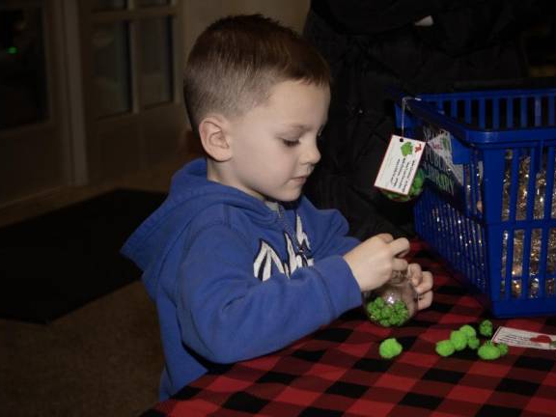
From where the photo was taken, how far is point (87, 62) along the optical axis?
456cm

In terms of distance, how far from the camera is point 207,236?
110 centimetres

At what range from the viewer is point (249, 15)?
1290mm

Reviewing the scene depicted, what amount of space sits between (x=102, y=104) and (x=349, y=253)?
3.82 m

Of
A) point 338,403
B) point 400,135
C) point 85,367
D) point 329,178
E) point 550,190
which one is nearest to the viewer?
point 338,403

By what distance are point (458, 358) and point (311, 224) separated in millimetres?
403

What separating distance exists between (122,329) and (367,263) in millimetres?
1907

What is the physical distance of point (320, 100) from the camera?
47.0 inches

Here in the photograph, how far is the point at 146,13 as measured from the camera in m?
4.93

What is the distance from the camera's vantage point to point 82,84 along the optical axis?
14.9 ft

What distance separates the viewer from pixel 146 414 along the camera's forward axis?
3.08ft

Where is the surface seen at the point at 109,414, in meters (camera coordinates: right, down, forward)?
(-0.42, 0.52, 2.41)

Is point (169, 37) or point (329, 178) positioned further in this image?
point (169, 37)

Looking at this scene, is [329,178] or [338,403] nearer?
[338,403]

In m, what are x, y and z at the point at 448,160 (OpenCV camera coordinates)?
(0.22, -0.06, 1.22)

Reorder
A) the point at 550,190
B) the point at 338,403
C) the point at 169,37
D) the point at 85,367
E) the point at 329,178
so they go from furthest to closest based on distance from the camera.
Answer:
the point at 169,37 > the point at 85,367 > the point at 329,178 > the point at 550,190 > the point at 338,403

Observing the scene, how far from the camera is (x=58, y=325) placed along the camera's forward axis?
293 centimetres

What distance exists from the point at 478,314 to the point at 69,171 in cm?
362

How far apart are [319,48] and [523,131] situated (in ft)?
2.76

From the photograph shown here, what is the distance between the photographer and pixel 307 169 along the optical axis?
1197 millimetres

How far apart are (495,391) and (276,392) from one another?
0.23 metres

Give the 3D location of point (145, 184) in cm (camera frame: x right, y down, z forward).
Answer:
(-64, -11, 465)

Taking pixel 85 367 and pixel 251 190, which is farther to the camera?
pixel 85 367
